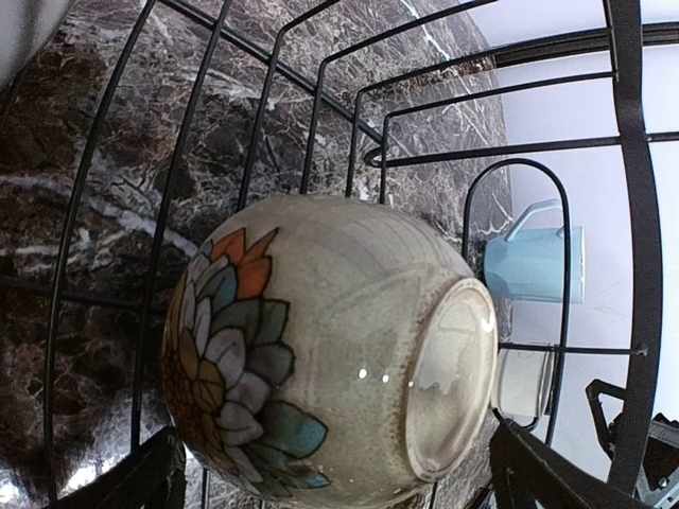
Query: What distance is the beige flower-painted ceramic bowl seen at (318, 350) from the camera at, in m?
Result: 0.069 m
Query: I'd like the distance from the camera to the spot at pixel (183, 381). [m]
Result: 0.082 m
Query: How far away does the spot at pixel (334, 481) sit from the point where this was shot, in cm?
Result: 7.0 cm
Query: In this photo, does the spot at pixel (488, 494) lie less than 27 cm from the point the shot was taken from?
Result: no
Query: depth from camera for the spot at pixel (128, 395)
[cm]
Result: 10.5 cm
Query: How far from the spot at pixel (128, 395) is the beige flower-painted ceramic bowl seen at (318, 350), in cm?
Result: 8.1 cm
